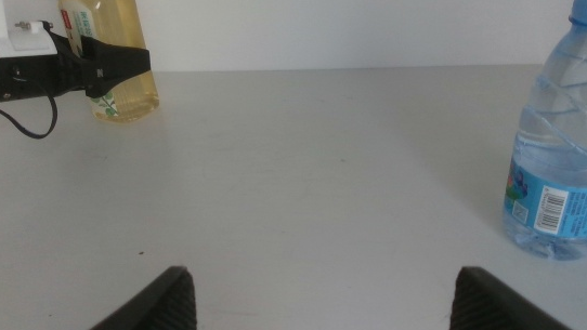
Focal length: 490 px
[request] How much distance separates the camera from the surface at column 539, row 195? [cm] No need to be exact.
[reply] Around 30cm.
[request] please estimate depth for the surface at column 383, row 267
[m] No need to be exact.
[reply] Around 0.33m.
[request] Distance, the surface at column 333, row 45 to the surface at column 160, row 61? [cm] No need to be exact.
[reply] Around 23cm.
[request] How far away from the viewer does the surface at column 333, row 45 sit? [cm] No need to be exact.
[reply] Around 60cm.
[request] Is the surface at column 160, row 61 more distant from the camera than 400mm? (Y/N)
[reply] Y.
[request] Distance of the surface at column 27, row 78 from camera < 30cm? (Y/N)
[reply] N.
